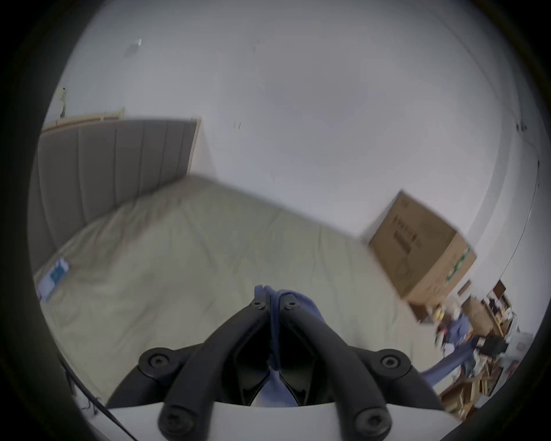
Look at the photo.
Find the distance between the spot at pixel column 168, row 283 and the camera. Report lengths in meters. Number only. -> 0.375
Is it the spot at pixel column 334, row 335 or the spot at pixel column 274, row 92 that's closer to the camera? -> spot at pixel column 334, row 335
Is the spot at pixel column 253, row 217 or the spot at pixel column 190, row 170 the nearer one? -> spot at pixel column 253, row 217
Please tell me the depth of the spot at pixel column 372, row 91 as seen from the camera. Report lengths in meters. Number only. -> 0.724
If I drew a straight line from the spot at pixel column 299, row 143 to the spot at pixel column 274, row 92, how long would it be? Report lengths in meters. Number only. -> 0.361
